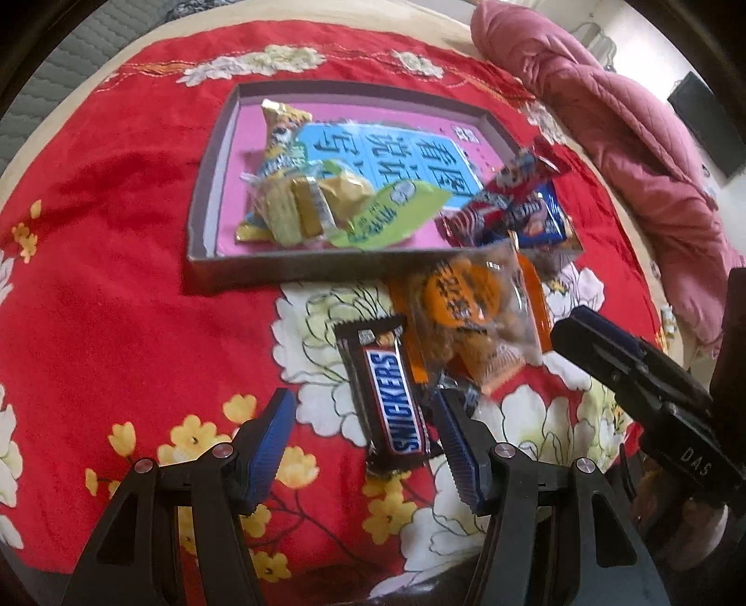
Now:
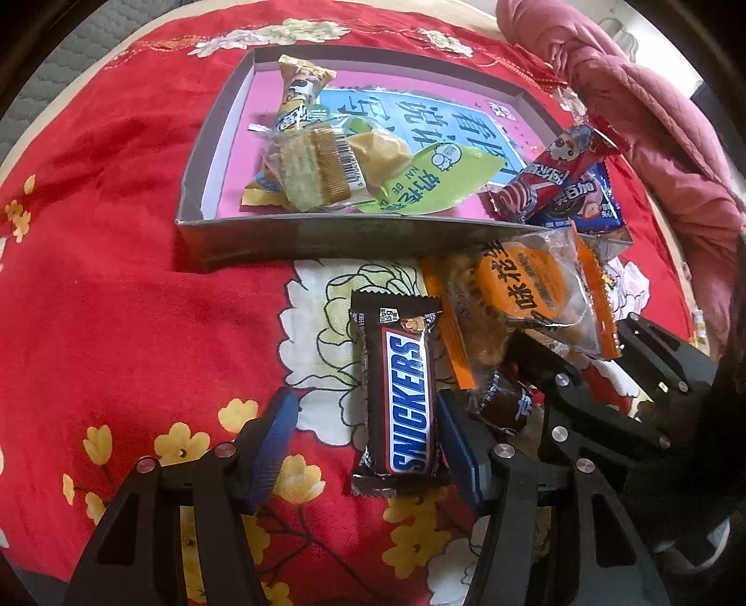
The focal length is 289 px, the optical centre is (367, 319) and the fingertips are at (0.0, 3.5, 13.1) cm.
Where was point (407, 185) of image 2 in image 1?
[370, 219]
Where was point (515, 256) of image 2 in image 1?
[460, 273]
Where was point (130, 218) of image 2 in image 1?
[142, 251]
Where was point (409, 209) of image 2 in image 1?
[370, 241]
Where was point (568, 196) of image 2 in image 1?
[515, 217]
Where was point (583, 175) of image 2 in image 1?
[529, 197]
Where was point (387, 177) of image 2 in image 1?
[353, 213]
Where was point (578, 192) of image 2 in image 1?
[524, 212]
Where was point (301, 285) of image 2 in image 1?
[288, 302]
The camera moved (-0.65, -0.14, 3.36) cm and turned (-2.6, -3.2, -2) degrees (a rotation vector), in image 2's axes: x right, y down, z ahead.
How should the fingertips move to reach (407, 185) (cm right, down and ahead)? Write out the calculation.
Same point in image 1: (370, 219)
Lens distortion: too large to triangulate
Depth by eye ~ 13.8 cm
Right of the camera ~ 2.1 cm
Down from the camera ~ -7.0 cm
From the fingertips = (right, down, depth) - fingertips = (2.1, -7.0, 13.8) - (0.0, 3.5, 13.1) = (2.1, -10.5, 0.7) cm
Would the fingertips close on that exact spot? no
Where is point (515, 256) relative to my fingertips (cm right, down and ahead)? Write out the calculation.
Same point in image 1: (460, 273)
Lens distortion: too large to triangulate
Depth by eye ~ 11.1 cm
Right of the camera ~ 6.4 cm
Down from the camera ~ -2.7 cm
From the fingertips = (right, down, depth) - fingertips = (6.4, -2.7, 11.1) - (0.0, 3.5, 13.1) = (6.4, -6.2, -2.0) cm
Would the fingertips close on that exact spot? no
